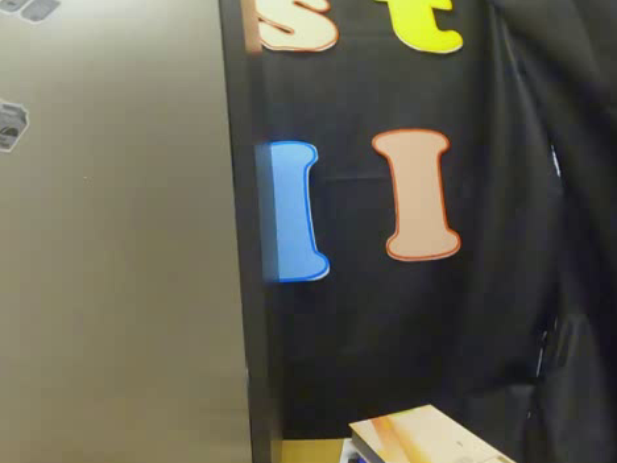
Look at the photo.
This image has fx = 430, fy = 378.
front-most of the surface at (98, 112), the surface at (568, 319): the surface at (98, 112)
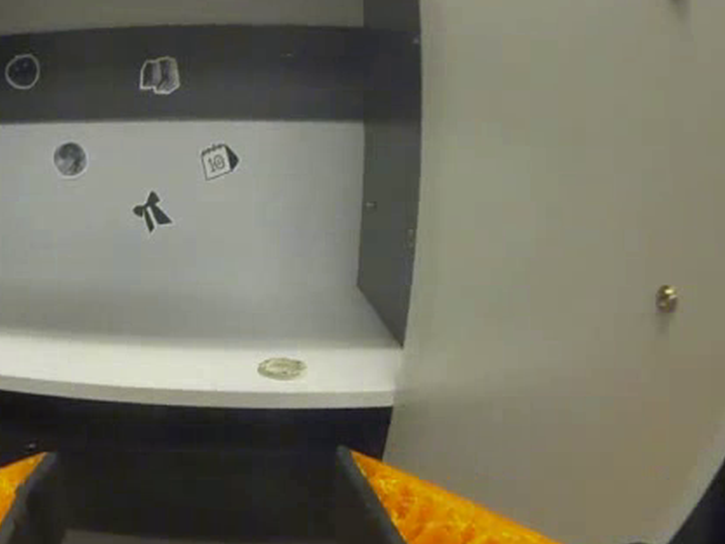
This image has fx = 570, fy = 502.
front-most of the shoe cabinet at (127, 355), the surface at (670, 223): the surface at (670, 223)
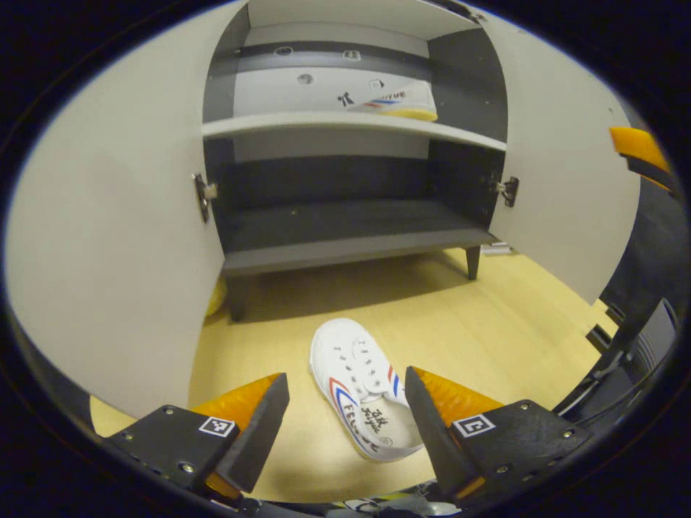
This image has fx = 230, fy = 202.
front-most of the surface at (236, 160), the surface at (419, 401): the surface at (419, 401)
